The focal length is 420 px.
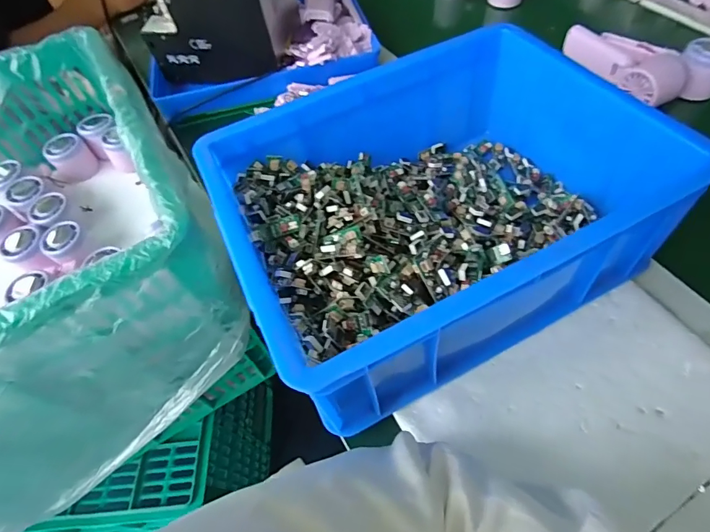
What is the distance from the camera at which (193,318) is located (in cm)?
48.6

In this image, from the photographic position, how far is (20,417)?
1.531ft

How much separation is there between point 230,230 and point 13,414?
35.3 centimetres

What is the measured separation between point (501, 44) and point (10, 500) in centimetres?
77.5

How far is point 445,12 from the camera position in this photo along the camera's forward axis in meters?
0.739

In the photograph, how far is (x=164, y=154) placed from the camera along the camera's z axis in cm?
45.0

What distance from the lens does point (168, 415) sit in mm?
548

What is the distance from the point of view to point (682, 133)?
30.1 centimetres

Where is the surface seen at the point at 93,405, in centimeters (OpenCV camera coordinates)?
(-31.0, 16.6, 50.9)

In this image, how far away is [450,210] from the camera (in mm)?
404

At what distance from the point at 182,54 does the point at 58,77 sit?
0.211 meters

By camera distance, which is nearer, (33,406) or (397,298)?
(397,298)

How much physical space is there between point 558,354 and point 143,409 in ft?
1.653

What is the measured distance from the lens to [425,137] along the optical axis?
46.8 centimetres

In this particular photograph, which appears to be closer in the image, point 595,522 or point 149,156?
point 595,522

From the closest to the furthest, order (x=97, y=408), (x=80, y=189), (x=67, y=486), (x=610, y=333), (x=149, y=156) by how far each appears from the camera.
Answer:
(x=610, y=333) → (x=149, y=156) → (x=97, y=408) → (x=67, y=486) → (x=80, y=189)

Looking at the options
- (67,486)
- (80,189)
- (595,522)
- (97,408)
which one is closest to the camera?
(595,522)

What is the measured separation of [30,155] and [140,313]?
1.451ft

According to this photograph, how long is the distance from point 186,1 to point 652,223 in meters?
0.554

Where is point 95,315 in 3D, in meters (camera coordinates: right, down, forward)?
(-0.242, 0.046, 0.401)

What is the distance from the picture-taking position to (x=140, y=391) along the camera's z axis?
52.6 cm

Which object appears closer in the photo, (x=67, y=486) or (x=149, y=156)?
(x=149, y=156)

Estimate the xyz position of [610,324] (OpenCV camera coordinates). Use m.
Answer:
(0.223, 0.051, 0.356)
